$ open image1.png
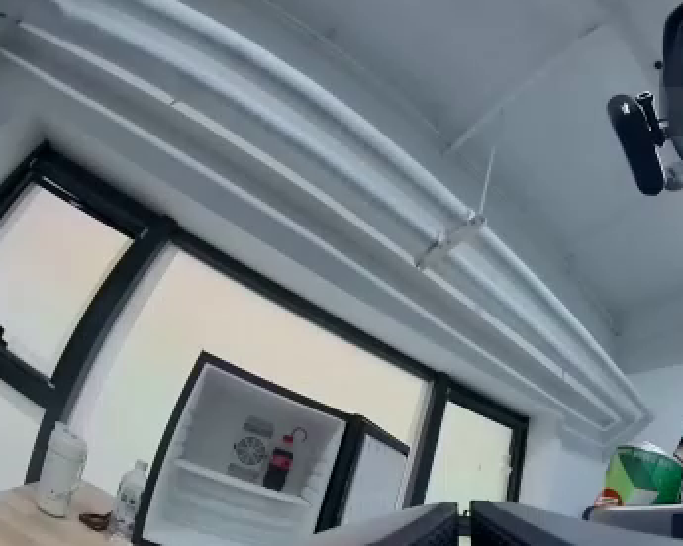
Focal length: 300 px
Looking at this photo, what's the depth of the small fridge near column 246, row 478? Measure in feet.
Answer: approximately 2.5 ft
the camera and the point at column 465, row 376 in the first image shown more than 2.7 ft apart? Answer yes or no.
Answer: yes
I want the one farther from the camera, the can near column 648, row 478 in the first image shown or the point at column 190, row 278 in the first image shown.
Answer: the point at column 190, row 278 in the first image shown
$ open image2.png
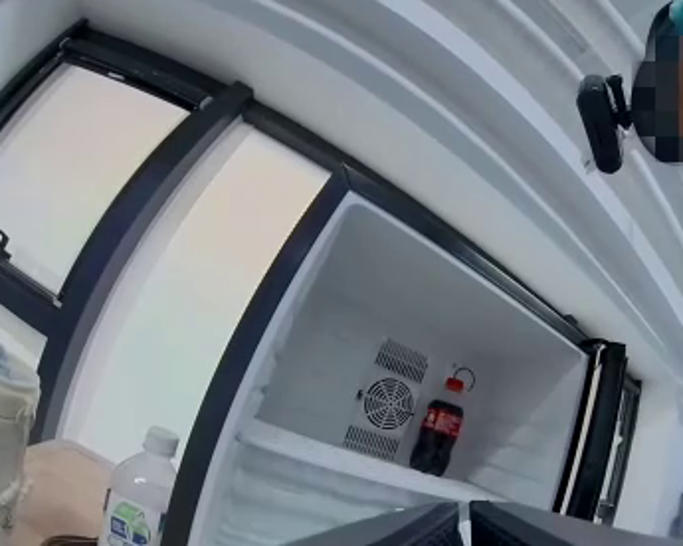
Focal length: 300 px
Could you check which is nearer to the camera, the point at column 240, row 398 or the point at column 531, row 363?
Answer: the point at column 240, row 398
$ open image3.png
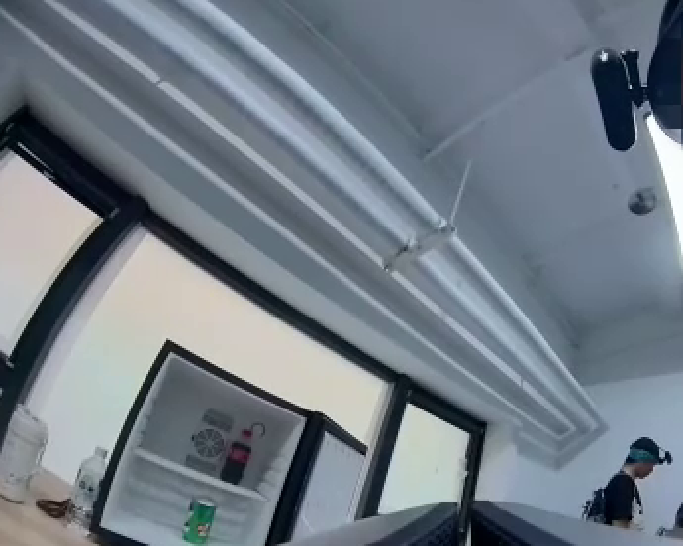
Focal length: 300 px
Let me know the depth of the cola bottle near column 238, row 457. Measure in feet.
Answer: approximately 2.6 ft
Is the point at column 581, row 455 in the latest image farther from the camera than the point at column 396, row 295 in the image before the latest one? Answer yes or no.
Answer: yes
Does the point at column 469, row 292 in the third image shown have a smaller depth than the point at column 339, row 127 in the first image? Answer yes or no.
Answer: no
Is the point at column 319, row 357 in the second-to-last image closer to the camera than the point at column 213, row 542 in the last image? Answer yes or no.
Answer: yes
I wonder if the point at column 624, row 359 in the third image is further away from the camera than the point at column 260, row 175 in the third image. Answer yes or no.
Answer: yes
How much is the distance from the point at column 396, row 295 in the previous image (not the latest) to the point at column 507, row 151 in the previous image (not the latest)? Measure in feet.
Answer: approximately 2.9 ft
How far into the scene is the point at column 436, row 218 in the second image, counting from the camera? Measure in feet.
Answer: approximately 3.7 ft
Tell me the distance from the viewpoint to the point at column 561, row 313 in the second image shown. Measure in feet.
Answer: approximately 3.8 ft
